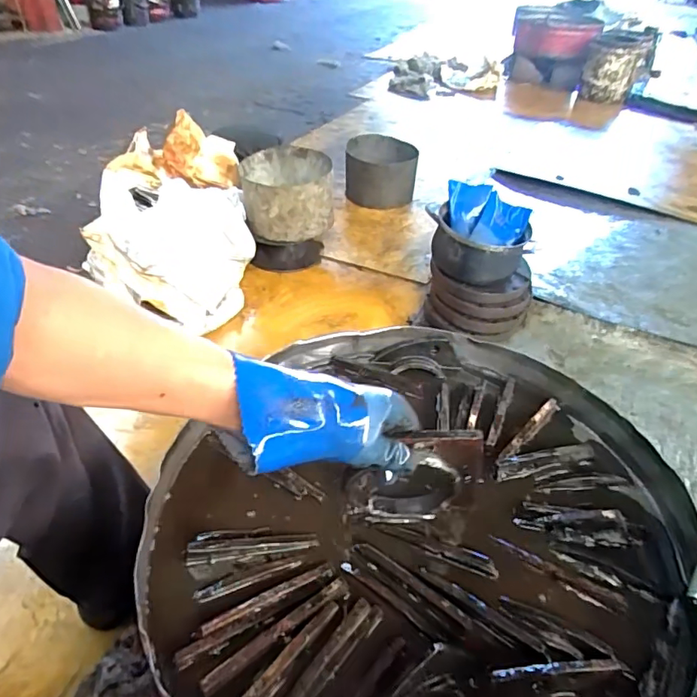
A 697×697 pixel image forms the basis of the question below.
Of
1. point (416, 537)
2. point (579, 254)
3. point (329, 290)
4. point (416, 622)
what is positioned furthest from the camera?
point (579, 254)

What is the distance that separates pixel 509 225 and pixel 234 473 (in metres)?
0.99

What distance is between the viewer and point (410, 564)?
55.2 centimetres

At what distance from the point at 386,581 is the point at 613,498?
0.989ft

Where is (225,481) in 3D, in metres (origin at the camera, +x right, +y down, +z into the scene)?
(-0.148, 0.161, 0.627)

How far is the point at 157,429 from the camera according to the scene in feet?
3.91

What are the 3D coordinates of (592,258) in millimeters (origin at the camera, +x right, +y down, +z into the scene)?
(835, -310, 1791)

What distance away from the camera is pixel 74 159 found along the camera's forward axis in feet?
7.49

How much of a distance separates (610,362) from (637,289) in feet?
1.50

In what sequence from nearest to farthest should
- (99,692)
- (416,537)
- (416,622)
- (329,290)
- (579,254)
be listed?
1. (416,622)
2. (416,537)
3. (99,692)
4. (329,290)
5. (579,254)

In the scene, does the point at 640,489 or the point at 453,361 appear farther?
the point at 453,361

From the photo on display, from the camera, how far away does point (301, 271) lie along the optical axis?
171.2cm

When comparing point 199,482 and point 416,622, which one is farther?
point 199,482

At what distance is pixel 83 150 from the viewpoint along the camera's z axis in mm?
2336

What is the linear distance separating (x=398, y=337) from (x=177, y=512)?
392 millimetres

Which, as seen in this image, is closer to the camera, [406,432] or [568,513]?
[406,432]

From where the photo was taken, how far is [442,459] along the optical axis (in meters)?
0.52

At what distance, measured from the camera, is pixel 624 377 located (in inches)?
50.35

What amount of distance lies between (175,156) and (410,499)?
1.39m

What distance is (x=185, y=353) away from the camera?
398 mm

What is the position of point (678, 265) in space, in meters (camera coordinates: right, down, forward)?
(1.080, -0.271, 1.710)

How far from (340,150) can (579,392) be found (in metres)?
2.03

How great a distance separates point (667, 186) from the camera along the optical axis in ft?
7.14
